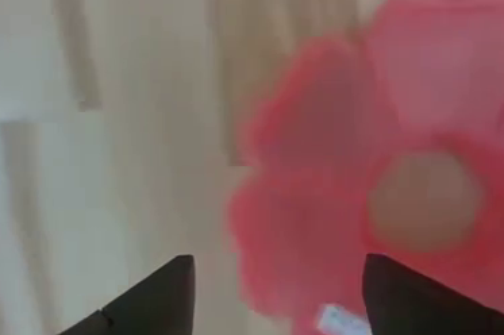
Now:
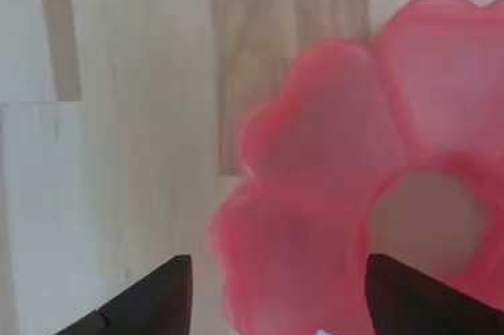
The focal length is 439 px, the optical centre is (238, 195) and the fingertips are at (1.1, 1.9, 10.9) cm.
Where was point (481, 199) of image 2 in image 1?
[474, 173]
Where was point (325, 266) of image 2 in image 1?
[331, 242]
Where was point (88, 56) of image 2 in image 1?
[103, 65]
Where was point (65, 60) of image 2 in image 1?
[83, 70]
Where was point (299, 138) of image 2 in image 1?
[300, 127]
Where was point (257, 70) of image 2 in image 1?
[258, 67]
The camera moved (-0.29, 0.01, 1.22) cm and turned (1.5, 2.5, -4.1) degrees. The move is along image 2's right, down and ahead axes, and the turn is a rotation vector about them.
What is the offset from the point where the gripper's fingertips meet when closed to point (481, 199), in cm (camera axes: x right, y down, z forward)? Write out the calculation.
In image 1: (474, 173)
Lens distortion: small
Without the rotation = (474, 173) rotated by (-1.5, -2.5, 4.1) degrees = (450, 201)
Disparity in x = 450 - 481 = -31 px
Pixels from centre = 450 - 238 = 212 px
Depth = (focal length * move right - pixels from centre * move ahead) / disparity = (439 * (-0.29) - 212 * 1.22) / (-31) = (-127.31 - 258.64) / (-31) = -385.95 / (-31) = 12.4 cm
Right of the camera = (x - centre x) * depth / focal length = (481 - 238) * 12.4 / 439 = 6.9 cm
Down from the camera = (y - centre y) * depth / focal length = (199 - 195) * 12.4 / 439 = 0.1 cm
Offset = (right, down, depth) - fingertips = (6.9, 0.1, 12.4) - (1.1, 1.9, 10.9) = (5.8, -1.8, 1.5) cm
Is that point where the fingertips would close? no
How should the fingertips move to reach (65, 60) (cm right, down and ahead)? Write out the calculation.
In image 1: (83, 70)
Lens distortion: small
Without the rotation = (83, 70) rotated by (-1.5, -2.5, 4.1) degrees = (71, 69)
Disparity in y = 69 - 60 = 9 px, too small to triangulate
Depth by eye: about 14.0 cm
Right of the camera = (x - centre x) * depth / focal length = (65 - 238) * 14.0 / 439 = -5.5 cm
Down from the camera = (y - centre y) * depth / focal length = (60 - 195) * 14.0 / 439 = -4.3 cm
Offset = (right, down, depth) - fingertips = (-5.5, -4.3, 14.0) - (1.1, 1.9, 10.9) = (-6.6, -6.2, 3.1) cm
Is that point where the fingertips would close? no
